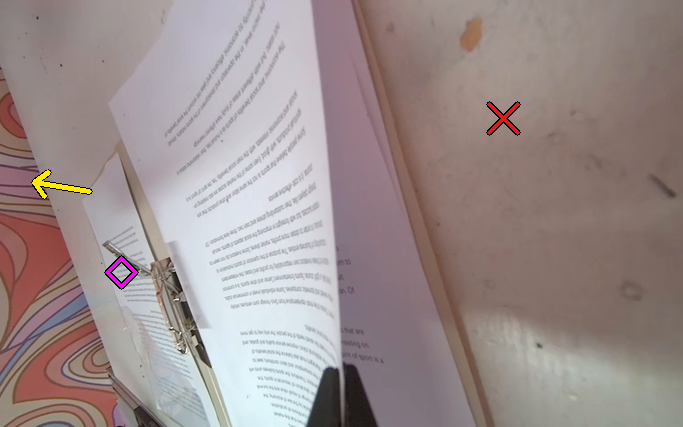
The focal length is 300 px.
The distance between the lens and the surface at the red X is 9 cm.
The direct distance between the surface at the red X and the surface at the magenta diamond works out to 45 cm.
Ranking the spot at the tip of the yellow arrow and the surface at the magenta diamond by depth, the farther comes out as the spot at the tip of the yellow arrow.
